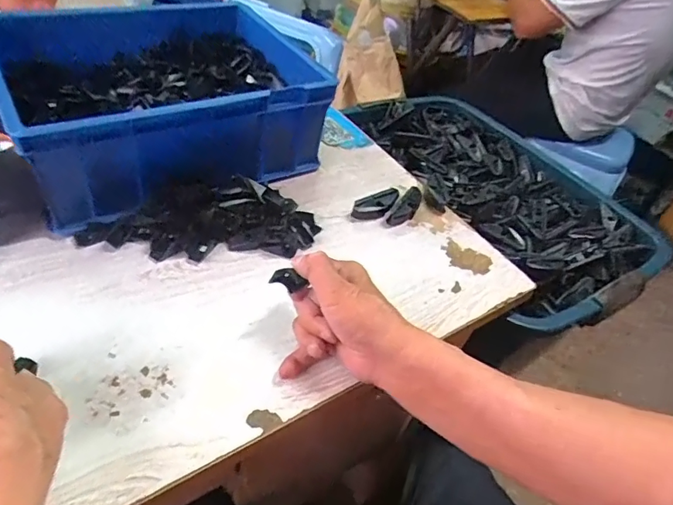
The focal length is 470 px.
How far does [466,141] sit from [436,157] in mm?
96

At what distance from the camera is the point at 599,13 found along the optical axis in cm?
112.1

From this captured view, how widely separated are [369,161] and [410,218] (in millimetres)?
137

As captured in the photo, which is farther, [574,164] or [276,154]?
[574,164]

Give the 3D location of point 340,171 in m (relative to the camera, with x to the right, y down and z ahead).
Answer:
(0.005, -0.112, 0.645)

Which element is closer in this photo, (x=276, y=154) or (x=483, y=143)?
(x=276, y=154)

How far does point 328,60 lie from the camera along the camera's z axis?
198.7cm

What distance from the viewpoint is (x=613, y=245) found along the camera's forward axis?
28.68 inches

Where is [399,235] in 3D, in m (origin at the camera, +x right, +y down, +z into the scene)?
(0.075, -0.021, 0.560)

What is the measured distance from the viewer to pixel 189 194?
50.2cm

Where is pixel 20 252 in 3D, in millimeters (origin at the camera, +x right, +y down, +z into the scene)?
(-312, 0, 461)

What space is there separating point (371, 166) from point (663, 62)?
3.225 feet

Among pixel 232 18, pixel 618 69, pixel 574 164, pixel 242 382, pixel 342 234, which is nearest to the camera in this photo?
pixel 242 382

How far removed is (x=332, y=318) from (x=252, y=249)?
0.172 meters

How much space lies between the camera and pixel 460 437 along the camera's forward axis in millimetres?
360

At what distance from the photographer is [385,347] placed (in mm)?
358

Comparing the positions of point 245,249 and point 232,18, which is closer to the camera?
point 245,249

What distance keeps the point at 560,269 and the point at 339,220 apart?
0.321 m

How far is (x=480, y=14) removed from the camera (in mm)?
1441

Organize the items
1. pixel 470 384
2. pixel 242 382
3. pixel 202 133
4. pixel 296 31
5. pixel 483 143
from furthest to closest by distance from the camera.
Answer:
pixel 296 31 → pixel 483 143 → pixel 202 133 → pixel 242 382 → pixel 470 384

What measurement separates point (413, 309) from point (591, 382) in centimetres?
134.2

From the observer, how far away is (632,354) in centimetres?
155.9

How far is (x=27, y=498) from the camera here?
0.884 feet
